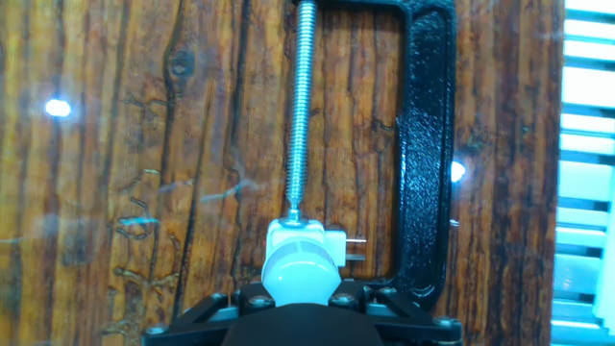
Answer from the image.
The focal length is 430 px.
Which is farther away in this picture, the spot at pixel (328, 278) or the spot at pixel (549, 120)? Answer: spot at pixel (549, 120)
Say the depth of the spot at pixel (134, 271). Use centimeters. Number only. Answer: 35.9
What distance is there between the spot at pixel (367, 102) and the spot at pixel (9, 322)? Use centimeters. Number only. Answer: 34.6
Looking at this photo, what's the depth of the spot at pixel (9, 322)? Use centimeters. Number only. Answer: 35.5
distance from camera to the spot at pixel (499, 245)? Use centimeters. Number only. Answer: 36.8
